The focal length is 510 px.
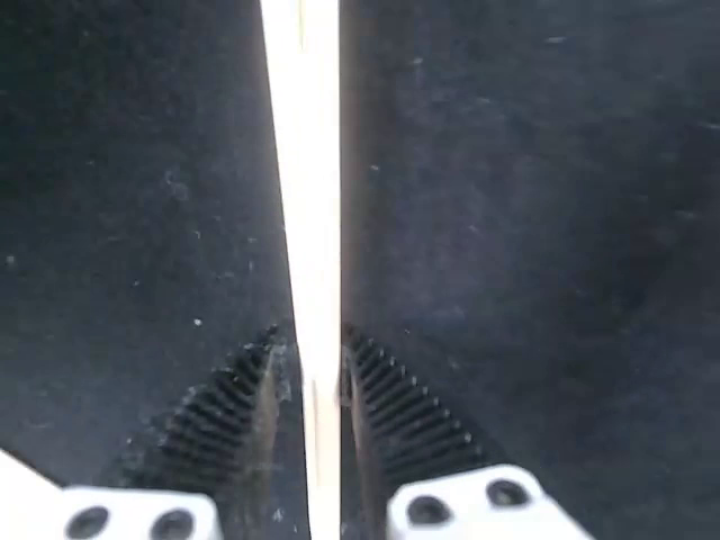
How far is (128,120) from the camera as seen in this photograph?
112 millimetres

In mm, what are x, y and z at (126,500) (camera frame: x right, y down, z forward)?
(-33, 34, 74)

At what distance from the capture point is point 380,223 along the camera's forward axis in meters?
0.124

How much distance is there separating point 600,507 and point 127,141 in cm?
18.1

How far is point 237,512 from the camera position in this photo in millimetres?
82

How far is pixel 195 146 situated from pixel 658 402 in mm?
147

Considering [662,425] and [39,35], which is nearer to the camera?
[39,35]

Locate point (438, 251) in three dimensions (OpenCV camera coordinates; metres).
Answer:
(0.021, -0.003, 0.128)

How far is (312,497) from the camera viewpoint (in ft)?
0.519

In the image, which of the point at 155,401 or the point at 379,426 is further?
the point at 155,401

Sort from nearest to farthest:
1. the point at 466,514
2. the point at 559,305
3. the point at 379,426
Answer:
1. the point at 466,514
2. the point at 379,426
3. the point at 559,305

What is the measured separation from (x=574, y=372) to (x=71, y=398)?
0.467 ft

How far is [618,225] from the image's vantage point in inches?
4.96

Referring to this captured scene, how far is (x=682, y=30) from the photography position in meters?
0.107

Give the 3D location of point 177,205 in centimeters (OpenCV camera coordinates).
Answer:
(-4.2, -1.3, 12.1)

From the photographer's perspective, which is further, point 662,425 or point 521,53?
point 662,425

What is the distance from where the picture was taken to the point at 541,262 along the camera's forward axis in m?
0.130

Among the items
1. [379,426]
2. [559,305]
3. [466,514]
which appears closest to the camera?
[466,514]

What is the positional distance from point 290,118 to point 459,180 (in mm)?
41

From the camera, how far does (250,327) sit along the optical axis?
0.136 metres

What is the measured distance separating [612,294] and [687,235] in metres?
0.023

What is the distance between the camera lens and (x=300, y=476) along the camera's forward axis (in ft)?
0.505

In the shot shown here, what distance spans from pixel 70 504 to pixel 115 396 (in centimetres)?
7.7
